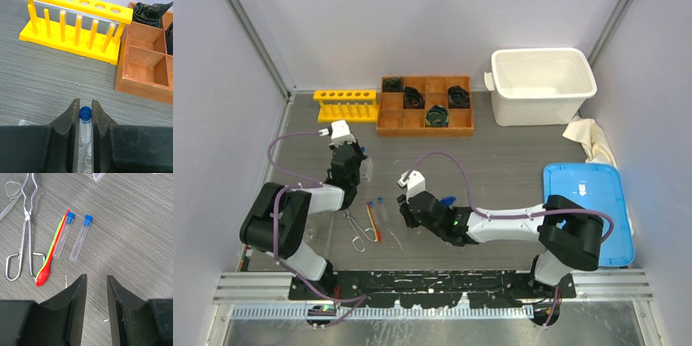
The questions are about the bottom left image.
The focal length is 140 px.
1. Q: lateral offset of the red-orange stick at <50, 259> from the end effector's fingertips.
3.2 inches to the left
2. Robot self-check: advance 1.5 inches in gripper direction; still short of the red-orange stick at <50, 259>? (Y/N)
Y
